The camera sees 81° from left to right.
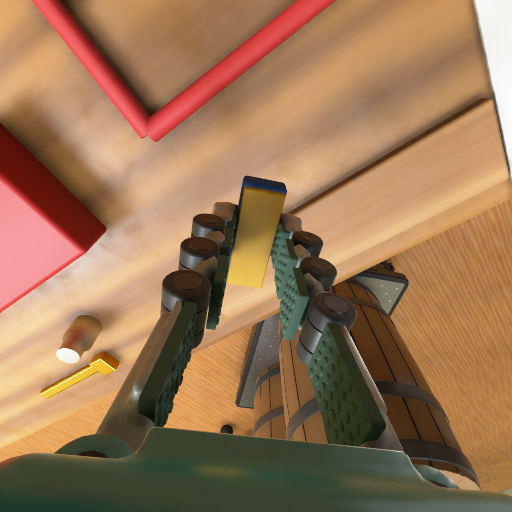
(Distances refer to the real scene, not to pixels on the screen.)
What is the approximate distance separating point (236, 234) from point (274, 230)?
0.02m

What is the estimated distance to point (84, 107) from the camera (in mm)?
221

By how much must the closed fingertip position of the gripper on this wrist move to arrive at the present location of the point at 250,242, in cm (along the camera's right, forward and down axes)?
(-0.2, 0.4, 0.0)

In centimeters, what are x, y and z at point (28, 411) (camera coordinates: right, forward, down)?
(-31.6, 41.5, 21.6)

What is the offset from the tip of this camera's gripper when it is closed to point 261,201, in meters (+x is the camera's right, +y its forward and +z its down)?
(0.003, -0.008, -0.019)

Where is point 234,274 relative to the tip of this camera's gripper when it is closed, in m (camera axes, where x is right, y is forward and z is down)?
(-0.011, 0.014, 0.017)

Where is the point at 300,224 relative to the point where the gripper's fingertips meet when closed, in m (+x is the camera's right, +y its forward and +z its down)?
(0.024, 0.005, -0.010)

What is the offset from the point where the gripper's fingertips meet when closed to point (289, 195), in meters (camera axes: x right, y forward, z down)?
(0.030, 0.108, -0.046)

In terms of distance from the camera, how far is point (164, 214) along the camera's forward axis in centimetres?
26.6

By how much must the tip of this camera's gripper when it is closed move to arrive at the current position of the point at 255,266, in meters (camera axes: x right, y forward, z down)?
(0.000, 0.011, 0.012)

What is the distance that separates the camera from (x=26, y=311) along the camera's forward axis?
32.2 cm

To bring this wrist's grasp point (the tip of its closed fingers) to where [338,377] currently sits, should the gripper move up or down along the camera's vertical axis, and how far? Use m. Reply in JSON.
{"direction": "down", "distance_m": 0.039}

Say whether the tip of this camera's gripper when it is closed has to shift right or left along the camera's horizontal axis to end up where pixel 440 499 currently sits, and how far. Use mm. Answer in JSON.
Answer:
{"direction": "right", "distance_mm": 26}

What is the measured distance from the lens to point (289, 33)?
7.46 inches

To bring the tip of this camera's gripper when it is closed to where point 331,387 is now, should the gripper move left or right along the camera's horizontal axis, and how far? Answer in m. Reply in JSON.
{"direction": "right", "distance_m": 0.022}

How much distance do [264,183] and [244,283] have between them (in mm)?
56

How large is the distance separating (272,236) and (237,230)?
0.02m

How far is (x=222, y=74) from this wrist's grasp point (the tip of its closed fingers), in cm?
12.5

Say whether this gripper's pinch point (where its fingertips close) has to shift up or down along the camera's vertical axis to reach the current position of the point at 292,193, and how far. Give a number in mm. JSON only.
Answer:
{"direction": "up", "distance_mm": 47}

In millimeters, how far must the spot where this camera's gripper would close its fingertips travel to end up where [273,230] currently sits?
11
